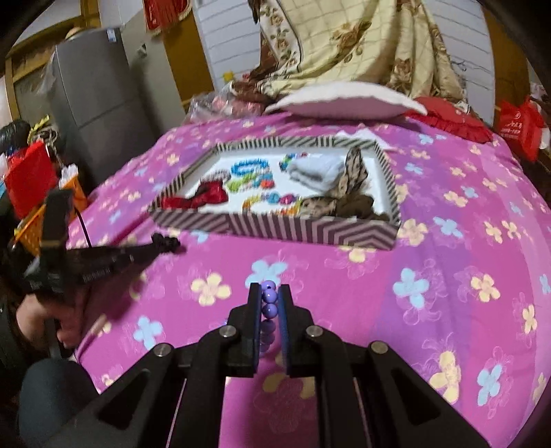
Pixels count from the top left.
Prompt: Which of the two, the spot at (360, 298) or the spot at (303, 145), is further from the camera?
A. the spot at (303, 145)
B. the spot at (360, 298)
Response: A

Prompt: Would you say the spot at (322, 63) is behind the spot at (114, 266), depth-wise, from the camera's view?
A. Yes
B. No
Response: A

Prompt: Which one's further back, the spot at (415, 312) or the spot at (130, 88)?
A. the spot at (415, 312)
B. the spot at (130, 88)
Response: B

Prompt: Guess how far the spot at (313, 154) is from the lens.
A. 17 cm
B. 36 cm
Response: B

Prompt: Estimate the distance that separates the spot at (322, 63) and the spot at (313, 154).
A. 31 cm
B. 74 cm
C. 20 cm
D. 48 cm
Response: B

